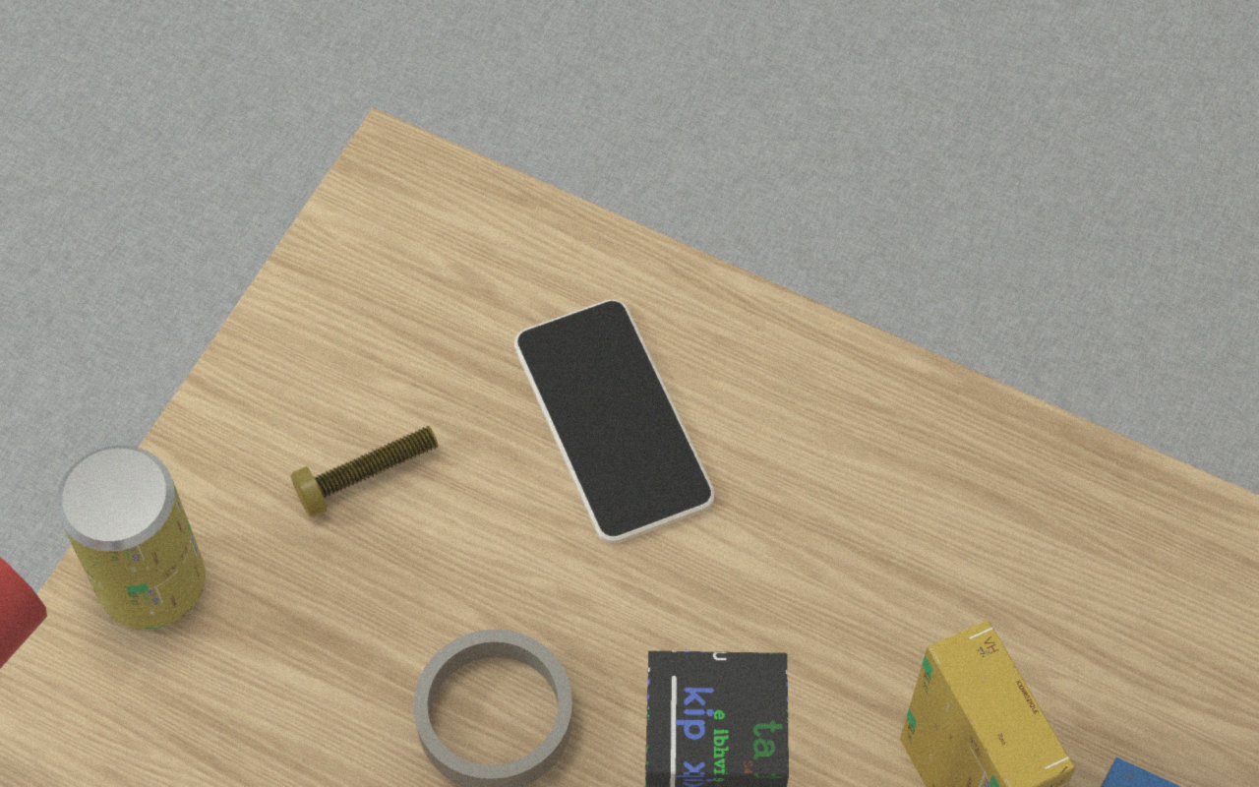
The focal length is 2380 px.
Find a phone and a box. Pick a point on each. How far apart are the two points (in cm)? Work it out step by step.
Phone: pixel (614, 421), depth: about 148.7 cm
Box: pixel (717, 719), depth: about 119.0 cm
Gap across the image: about 15.5 cm
Depth gap = 148.7 - 119.0 = 29.7 cm
Total distance = sqrt(gap across the image^2 + depth gap^2) = sqrt(15.5^2 + 29.7^2) = 33.5 cm
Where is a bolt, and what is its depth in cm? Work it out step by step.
Pixel: (358, 469)
Opposite edges: (299, 496), (432, 430)
Size in the image = sqrt((432 - 299)^2 + (496 - 430)^2) = 148 px
Real size: about 9.2 cm
Depth = focal length * real size / size in the image = 2380 * 9.2 / 148 = 147.9 cm
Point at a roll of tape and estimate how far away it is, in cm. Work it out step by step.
Pixel: (472, 652)
Opposite edges: (414, 707), (571, 707)
Size in the image = 571 - 414 = 157 px
Real size: about 9.1 cm
Depth = focal length * real size / size in the image = 2380 * 9.1 / 157 = 137.9 cm
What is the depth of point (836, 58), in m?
2.771
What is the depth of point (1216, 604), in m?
1.438
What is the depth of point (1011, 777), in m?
1.235
